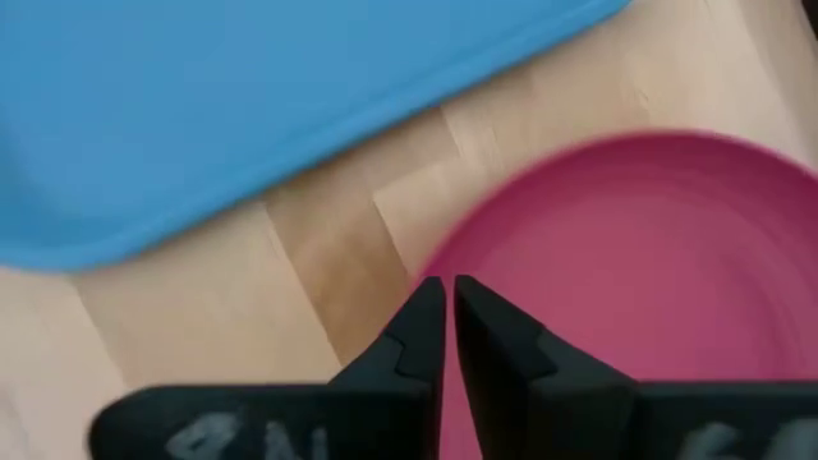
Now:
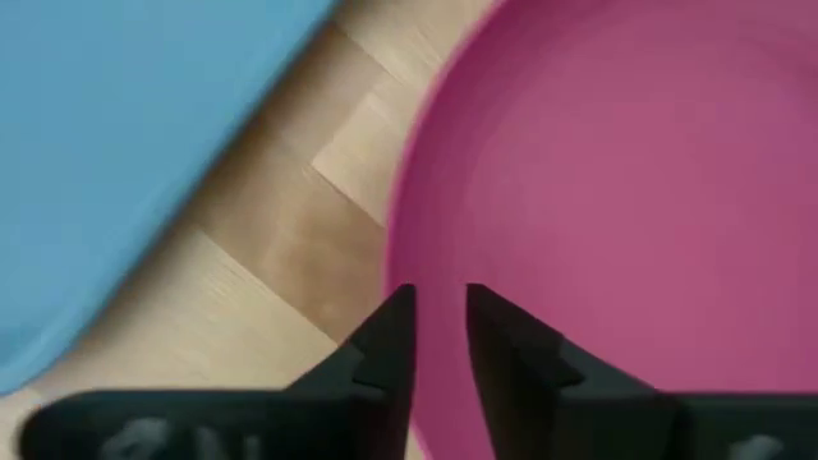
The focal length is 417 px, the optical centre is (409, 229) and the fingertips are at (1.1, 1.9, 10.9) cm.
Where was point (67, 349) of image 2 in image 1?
[117, 261]
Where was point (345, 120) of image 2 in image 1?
[412, 173]
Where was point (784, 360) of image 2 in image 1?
out of view
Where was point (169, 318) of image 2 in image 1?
[206, 264]
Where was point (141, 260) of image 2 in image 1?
[214, 211]
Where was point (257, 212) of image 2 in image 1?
[315, 210]
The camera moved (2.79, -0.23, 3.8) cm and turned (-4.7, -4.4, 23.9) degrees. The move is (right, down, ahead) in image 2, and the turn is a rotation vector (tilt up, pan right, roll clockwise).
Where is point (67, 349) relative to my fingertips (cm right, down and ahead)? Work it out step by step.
In image 1: (117, 261)
Lens distortion: small
Without the rotation = (117, 261) rotated by (4.7, 4.4, -23.9) degrees = (193, 329)
Parallax in x = 193 - 67 = 126 px
Pixels from centre = 193 - 409 = -216 px
Depth = (focal length * move right - pixels from centre * move ahead) / parallax = (417 * 2.79 - (-216) * 3.8) / 126 = (1163.43 - (-820.8)) / 126 = 1984.23 / 126 = 15.7 cm
Right of the camera ~ -13.1 cm
Down from the camera ~ 4.6 cm
Offset = (right, down, depth) - fingertips = (-13.1, 4.6, 15.7) - (1.1, 1.9, 10.9) = (-14.2, 2.7, 4.8) cm
Between the fingers? no
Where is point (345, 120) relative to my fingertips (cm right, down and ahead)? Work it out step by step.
In image 1: (412, 173)
Lens distortion: small
Without the rotation = (412, 173) rotated by (4.7, 4.4, -23.9) degrees = (413, 136)
Parallax in x = 413 - 345 = 68 px
Pixels from centre = 413 - 409 = 4 px
Depth = (focal length * move right - pixels from centre * move ahead) / parallax = (417 * 2.79 - 4 * 3.8) / 68 = (1163.43 - 15.2) / 68 = 1148.23 / 68 = 16.9 cm
Right of the camera = (x - centre x) * depth / focal length = (345 - 409) * 16.9 / 417 = -2.6 cm
Down from the camera = (y - centre y) * depth / focal length = (120 - 229) * 16.9 / 417 = -4.4 cm
Offset = (right, down, depth) - fingertips = (-2.6, -4.4, 16.9) - (1.1, 1.9, 10.9) = (-3.7, -6.3, 6.0) cm
Between the fingers? no
